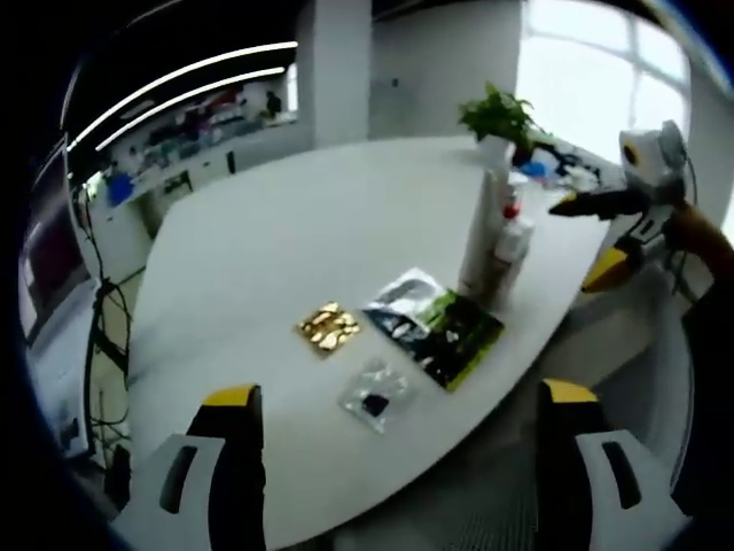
[request] Could you figure out which of the point at <194, 194> and the point at <404, 140> is farther away?
[reply] The point at <404, 140>
[request] farther from camera: the point at <500, 150> than the point at <438, 381>?
[reply] Yes
[request] The point at <424, 373> and the point at <398, 347>: distance?
[reply] About 44 millimetres
[request] Please report the distance between the lens and the point at <276, 336>.
[reply] About 275 millimetres
[request] Tell me the distance between the camera and the point at <398, 347>.
[reply] About 271 millimetres
[request] distance from camera to the point at <424, 373>?
[reply] About 246 millimetres
